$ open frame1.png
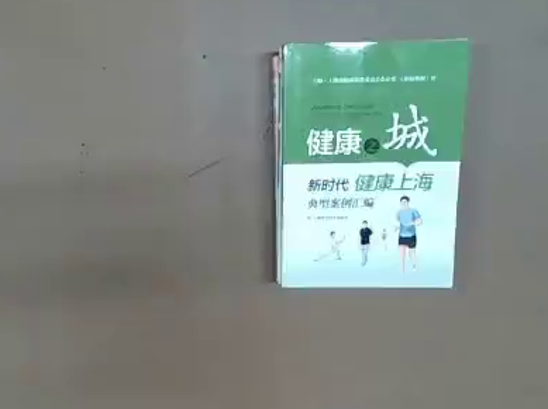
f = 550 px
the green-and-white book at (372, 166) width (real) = 0.180 m
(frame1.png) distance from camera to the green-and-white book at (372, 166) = 0.528 m
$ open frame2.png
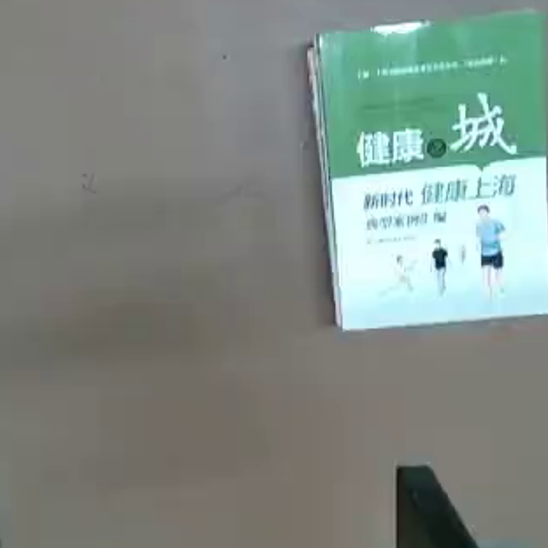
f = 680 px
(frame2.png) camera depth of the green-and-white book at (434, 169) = 0.537 m
